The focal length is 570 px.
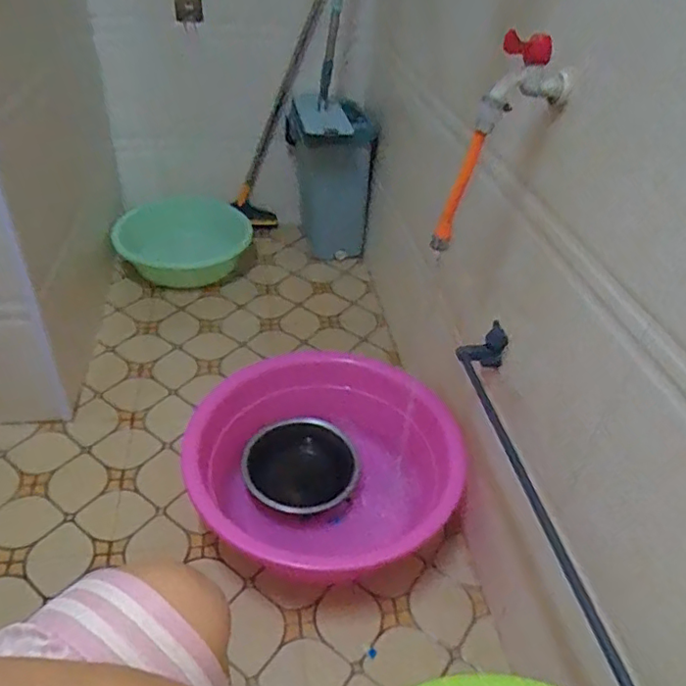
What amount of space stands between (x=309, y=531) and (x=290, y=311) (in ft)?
2.046

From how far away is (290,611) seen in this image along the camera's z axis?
2.866 feet

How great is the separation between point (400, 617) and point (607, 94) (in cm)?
75.4

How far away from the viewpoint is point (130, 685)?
331mm

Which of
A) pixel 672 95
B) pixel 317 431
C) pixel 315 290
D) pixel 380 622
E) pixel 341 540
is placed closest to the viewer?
pixel 672 95

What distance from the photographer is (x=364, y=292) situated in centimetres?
146.5

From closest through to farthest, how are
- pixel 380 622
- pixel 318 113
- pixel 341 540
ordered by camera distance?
pixel 380 622 → pixel 341 540 → pixel 318 113

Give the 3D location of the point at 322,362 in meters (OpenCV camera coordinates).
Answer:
(-0.038, 0.036, 1.093)

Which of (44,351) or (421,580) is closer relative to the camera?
(421,580)

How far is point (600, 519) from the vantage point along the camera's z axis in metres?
0.611

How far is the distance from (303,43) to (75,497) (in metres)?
1.069

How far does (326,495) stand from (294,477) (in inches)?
2.65

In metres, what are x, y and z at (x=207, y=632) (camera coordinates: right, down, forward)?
(-0.102, 0.218, 0.432)

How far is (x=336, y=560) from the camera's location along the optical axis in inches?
31.43

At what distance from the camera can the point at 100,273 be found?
4.543ft

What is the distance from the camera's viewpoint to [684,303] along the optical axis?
0.516 m

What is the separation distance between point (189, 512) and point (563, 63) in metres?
0.865

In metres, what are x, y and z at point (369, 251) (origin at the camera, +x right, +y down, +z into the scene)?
(0.070, -0.238, 1.488)

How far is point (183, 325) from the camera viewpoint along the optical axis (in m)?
1.348

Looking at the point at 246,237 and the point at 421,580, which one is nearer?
the point at 421,580

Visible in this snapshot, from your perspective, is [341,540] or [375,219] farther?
[375,219]

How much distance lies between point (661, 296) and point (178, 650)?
505mm

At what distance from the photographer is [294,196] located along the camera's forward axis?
166.9 centimetres
